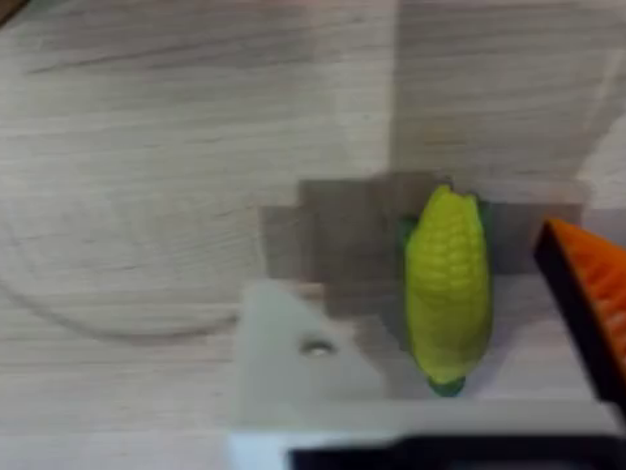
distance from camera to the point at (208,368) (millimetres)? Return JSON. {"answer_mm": 228}
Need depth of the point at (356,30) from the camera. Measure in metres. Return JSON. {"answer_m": 0.167}
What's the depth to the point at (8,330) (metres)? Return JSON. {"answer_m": 0.221}
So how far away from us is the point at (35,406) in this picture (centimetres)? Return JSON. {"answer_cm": 23.9}
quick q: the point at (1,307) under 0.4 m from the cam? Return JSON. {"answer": true}
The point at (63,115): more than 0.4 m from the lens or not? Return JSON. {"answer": false}
